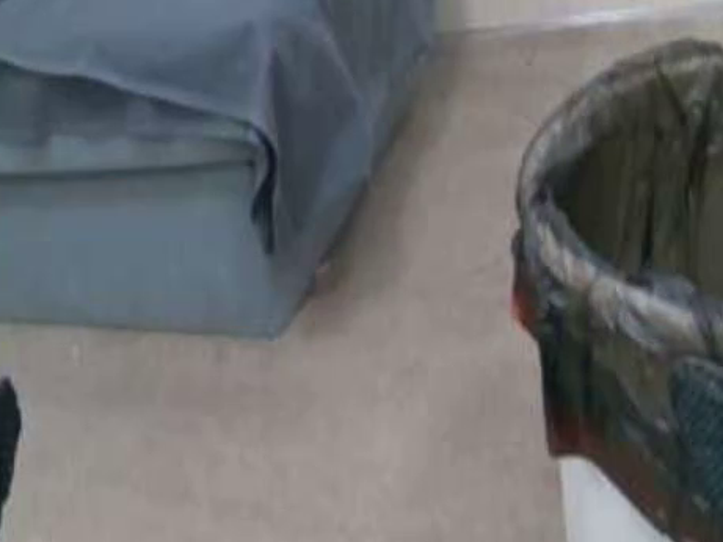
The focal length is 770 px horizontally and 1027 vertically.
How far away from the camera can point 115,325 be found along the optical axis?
92.1cm

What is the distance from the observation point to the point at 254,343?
856 mm

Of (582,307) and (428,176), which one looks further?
(428,176)

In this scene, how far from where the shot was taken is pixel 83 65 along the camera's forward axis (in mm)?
735

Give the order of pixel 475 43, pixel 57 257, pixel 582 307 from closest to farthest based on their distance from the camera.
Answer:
pixel 582 307, pixel 57 257, pixel 475 43

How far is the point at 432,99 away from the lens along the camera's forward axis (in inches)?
51.14

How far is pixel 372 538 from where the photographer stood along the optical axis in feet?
2.075

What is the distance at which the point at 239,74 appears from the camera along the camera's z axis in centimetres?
69.7

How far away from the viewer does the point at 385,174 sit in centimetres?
112.6

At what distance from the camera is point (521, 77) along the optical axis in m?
1.304

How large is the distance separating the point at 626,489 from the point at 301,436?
375 millimetres

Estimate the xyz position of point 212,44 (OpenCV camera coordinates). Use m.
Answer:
(-0.137, -0.153, 0.704)

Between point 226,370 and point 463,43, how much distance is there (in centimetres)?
81.3

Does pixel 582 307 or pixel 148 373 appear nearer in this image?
pixel 582 307

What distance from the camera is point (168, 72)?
71.4 cm

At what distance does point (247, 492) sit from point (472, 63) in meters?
0.870

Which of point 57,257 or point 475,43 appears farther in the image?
point 475,43

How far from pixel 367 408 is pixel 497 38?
85.0cm

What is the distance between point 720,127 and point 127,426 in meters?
0.562

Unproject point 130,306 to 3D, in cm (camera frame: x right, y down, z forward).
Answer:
(-27.8, 3.2, 90.2)

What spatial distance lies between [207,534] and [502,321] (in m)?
0.363

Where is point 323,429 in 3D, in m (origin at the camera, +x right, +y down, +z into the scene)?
(-0.038, 0.116, 0.737)

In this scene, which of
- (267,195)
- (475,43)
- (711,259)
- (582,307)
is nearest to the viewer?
(582,307)
